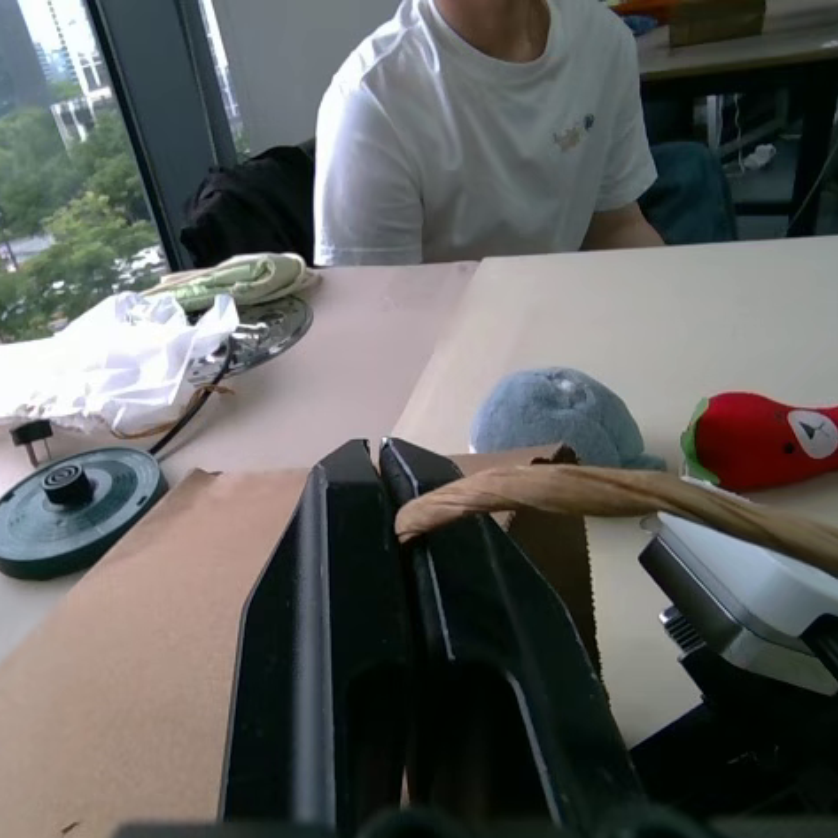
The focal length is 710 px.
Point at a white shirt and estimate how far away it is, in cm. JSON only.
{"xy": [491, 126], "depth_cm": 78.2}
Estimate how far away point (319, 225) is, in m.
0.87
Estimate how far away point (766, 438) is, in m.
0.32
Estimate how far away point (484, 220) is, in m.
0.84
